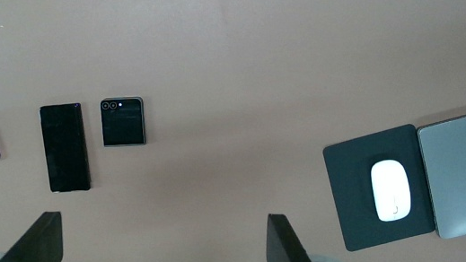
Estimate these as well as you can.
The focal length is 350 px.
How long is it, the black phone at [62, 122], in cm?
15.6 cm
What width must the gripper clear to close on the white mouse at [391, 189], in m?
0.058 m
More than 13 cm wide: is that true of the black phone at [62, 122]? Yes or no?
No
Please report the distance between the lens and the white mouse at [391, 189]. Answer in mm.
598 mm
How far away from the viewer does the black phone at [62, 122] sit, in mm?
604 mm
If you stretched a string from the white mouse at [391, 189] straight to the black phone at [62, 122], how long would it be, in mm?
583 mm
